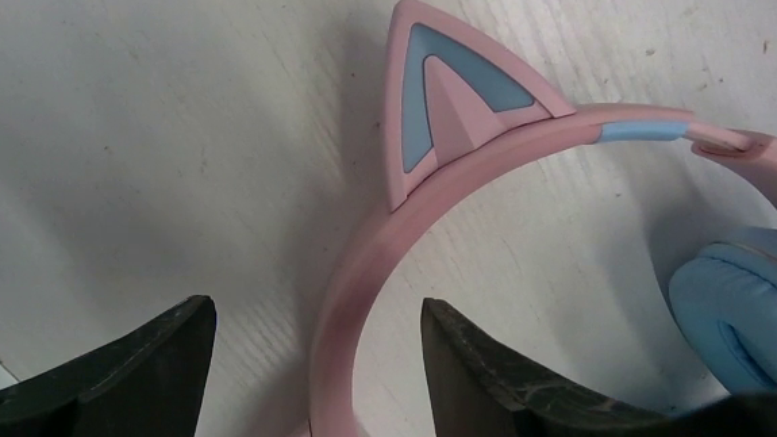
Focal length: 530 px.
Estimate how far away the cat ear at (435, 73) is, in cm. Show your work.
Actual size ≈ 4.1 cm
Opposite edges: (398, 4), (476, 148)
Size in the image = √((476 - 398)² + (148 - 4)²) = 164 px
Distance = focal length × actual size / size in the image = 530 × 4.1 / 164 = 13.2 cm
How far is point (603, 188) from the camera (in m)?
0.182
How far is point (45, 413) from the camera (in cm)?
6.8
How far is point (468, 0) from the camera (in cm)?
15.4
